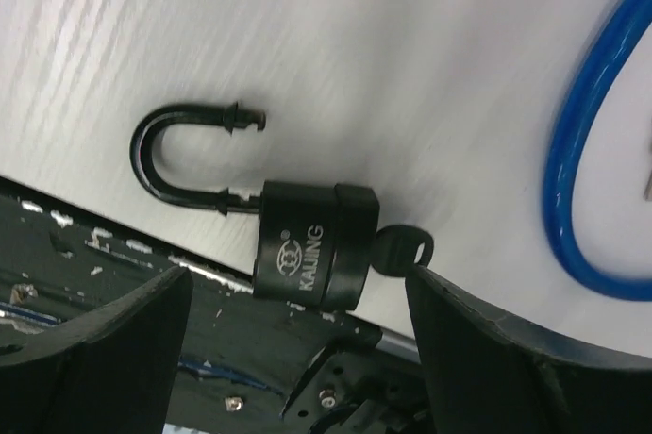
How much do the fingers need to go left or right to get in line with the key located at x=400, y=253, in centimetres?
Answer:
right 4.5 centimetres
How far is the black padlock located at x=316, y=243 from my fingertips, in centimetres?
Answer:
2.1 centimetres
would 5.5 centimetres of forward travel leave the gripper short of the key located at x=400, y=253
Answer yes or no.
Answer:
no
